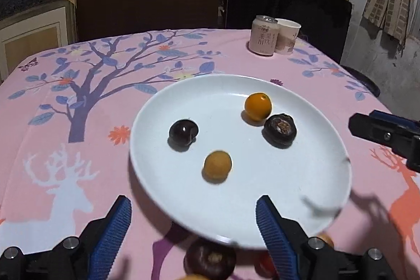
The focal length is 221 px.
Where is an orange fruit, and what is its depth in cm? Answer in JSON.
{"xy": [258, 107], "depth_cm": 27.2}
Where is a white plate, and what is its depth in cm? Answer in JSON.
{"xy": [286, 194], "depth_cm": 21.5}
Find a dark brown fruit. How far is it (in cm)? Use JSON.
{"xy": [279, 130], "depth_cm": 25.7}
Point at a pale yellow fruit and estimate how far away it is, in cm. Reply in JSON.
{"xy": [217, 166], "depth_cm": 21.3}
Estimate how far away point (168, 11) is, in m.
1.09
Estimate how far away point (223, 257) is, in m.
0.16
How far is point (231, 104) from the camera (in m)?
0.31
